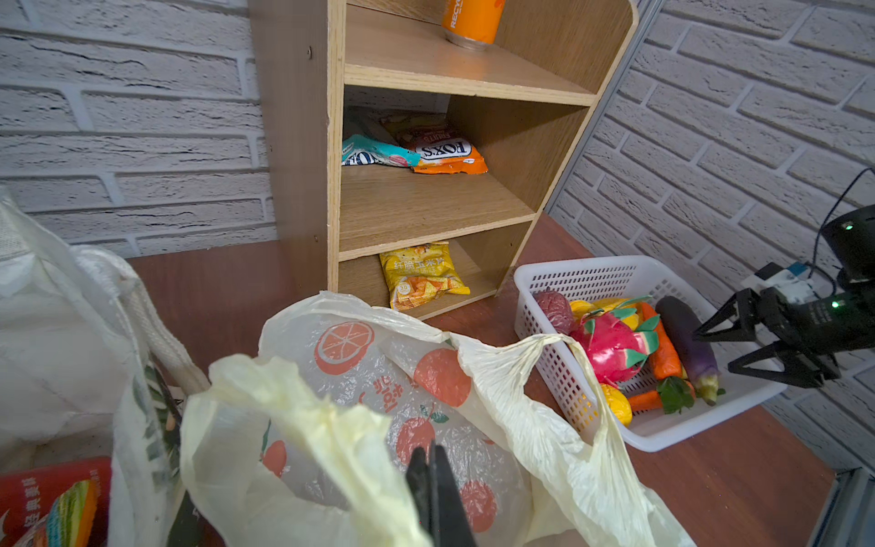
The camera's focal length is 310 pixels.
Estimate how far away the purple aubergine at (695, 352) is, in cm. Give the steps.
Real span ≈ 17.7 cm
Opposite edges: (667, 296), (717, 395)
Apparent span = √((717 − 667)² + (395 − 296)²) = 111 px
Distance = focal length × real span / apparent span = 310 × 17.7 / 111 = 49.4 cm
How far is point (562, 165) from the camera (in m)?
0.41
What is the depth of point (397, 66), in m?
0.23
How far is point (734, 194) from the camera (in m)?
0.57
